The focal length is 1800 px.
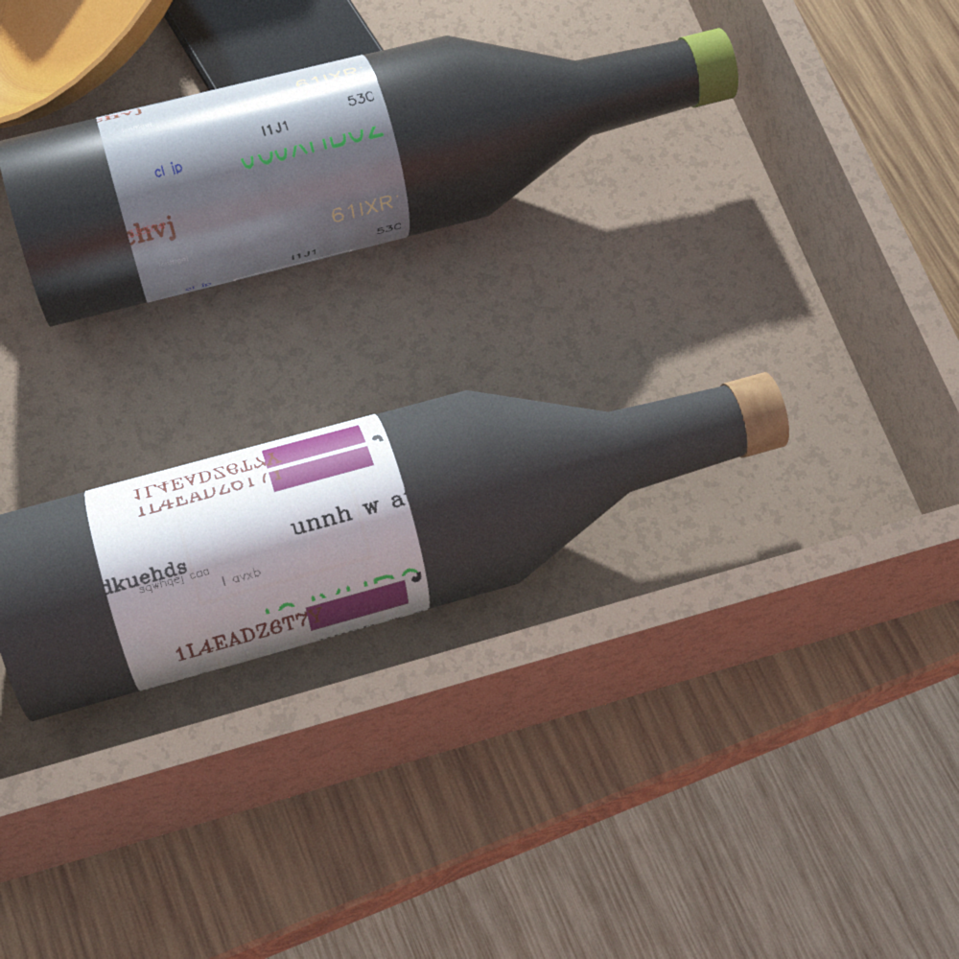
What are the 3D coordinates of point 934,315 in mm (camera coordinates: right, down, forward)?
(172, -62, 679)

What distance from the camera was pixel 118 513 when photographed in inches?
25.03

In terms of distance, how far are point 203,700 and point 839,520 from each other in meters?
0.261

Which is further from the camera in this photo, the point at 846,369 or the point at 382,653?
the point at 846,369

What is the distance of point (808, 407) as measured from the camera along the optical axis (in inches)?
29.23

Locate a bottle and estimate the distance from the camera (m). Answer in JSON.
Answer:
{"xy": [320, 161], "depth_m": 0.702}

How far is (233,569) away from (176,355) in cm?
14.9

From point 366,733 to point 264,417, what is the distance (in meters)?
0.163

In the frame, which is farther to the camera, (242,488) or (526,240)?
(526,240)

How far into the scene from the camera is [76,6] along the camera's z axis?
0.795 metres

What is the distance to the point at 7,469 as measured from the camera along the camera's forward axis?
72.4 cm

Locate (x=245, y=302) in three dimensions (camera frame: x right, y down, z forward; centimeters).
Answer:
(-9.9, -7.5, 75.9)

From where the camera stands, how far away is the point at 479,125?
28.00 inches

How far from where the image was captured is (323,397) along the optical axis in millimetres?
740

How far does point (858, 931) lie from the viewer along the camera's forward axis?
1552 mm

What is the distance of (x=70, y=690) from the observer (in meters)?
0.635

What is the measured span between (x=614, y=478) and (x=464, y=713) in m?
0.104

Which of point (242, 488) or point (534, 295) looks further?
point (534, 295)
